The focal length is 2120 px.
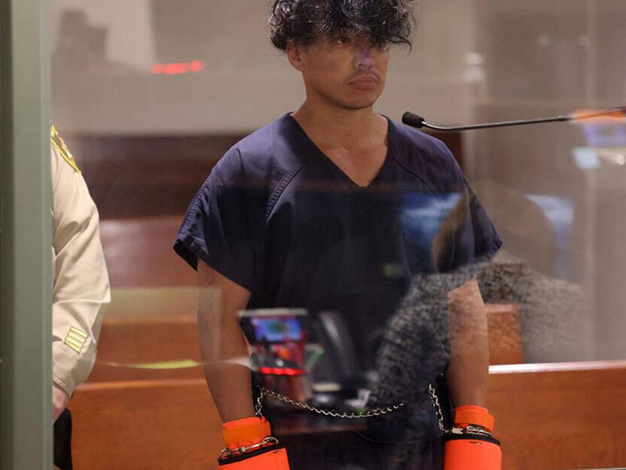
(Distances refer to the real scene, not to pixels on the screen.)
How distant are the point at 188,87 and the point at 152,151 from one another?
0.46ft

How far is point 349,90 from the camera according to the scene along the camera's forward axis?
425 cm

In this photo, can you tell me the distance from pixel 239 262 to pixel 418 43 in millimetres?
566

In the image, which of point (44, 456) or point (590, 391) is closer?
point (44, 456)

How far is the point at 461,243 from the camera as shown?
4366 millimetres

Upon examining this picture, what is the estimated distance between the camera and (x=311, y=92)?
4.21m

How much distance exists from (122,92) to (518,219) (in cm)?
91

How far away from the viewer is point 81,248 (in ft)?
13.2

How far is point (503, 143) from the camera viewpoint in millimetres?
4318

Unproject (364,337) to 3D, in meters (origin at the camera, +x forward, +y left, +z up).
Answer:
(4.29, -0.11, -0.21)

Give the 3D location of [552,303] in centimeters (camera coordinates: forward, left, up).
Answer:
(447, -51, -14)

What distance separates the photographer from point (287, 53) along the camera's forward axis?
4.16 meters

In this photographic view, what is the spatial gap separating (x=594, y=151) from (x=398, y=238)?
1.57ft

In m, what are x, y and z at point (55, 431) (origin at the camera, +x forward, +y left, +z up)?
(3.95, 0.48, -0.37)

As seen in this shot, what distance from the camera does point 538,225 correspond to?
4408mm

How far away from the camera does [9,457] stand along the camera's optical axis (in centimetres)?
376

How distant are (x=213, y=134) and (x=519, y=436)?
0.95 metres

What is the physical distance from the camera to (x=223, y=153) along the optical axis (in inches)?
163

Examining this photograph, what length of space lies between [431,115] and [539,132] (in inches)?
10.1
